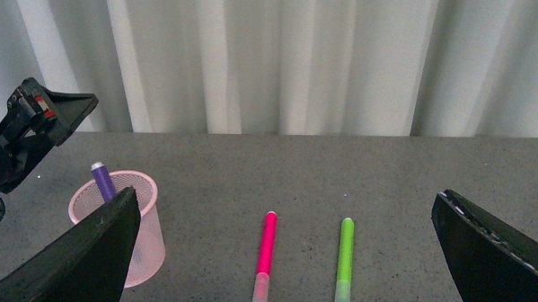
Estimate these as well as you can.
Measured along the approach axis, the fingertips are short of the green marker by 23.8 cm.
From the hand's current position, the green marker is to the right.
The jaws are nearer to one of the purple pen at (100,171) and the pink pen at (269,232), namely the purple pen.
In the gripper's camera frame, the direction toward the green marker is down.
